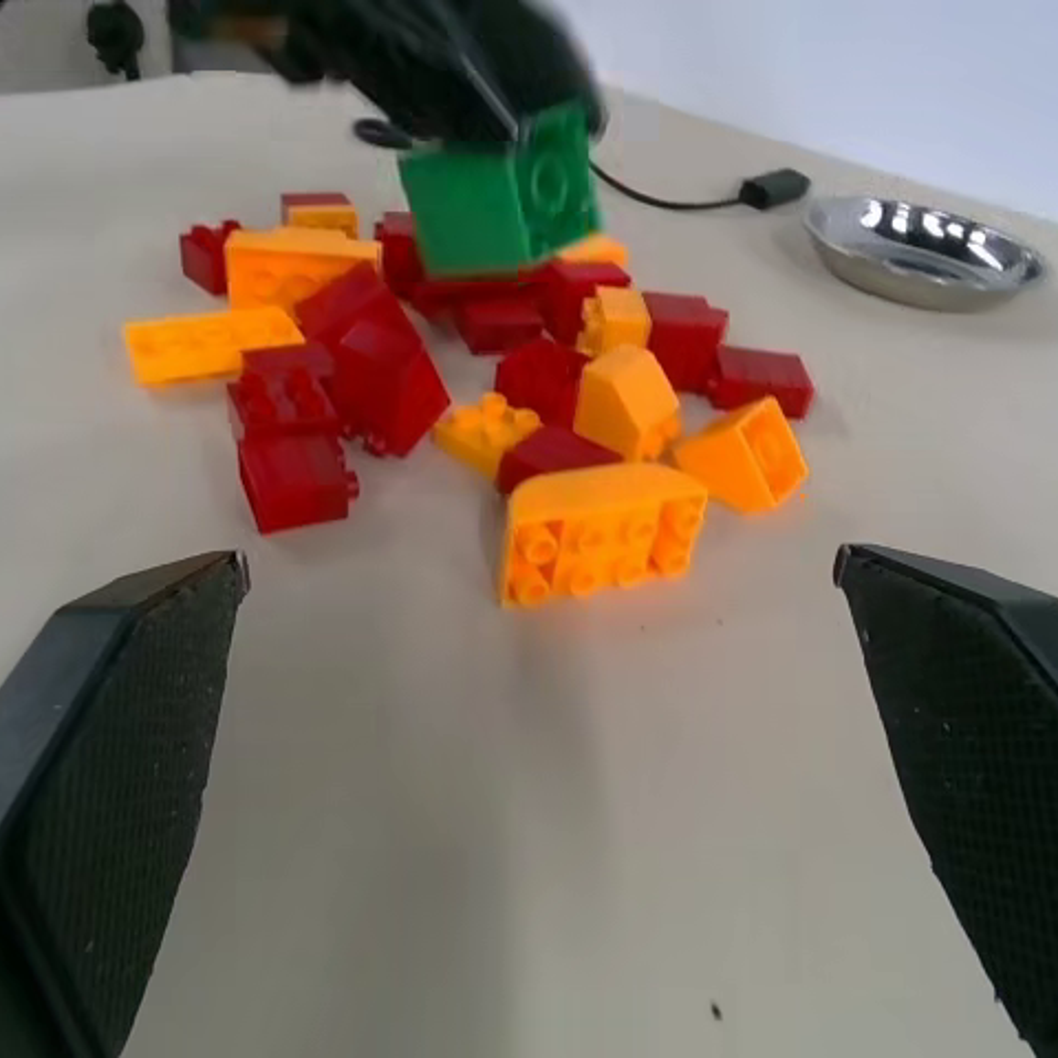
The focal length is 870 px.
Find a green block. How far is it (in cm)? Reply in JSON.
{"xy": [501, 197], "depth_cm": 20.5}
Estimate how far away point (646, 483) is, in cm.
25.1
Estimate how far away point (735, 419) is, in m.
0.298
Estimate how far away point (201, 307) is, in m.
0.376
